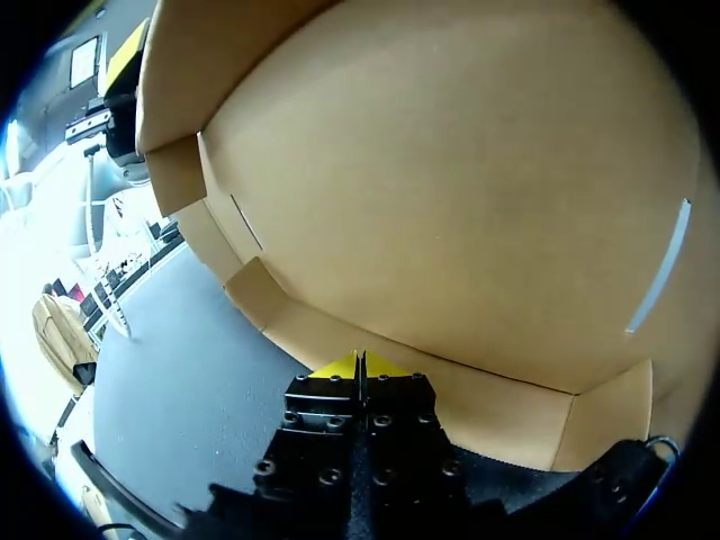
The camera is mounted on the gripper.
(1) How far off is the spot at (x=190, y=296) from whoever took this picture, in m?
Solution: Depth: 0.246 m.
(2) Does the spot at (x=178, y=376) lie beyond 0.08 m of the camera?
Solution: Yes
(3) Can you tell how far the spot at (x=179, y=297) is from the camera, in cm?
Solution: Maybe 25.6 cm.
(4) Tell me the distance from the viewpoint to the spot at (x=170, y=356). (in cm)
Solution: Somewhere near 15.5 cm.
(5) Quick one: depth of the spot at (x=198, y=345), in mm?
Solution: Estimated at 160 mm.
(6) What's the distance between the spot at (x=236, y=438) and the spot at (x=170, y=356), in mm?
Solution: Just about 131 mm.
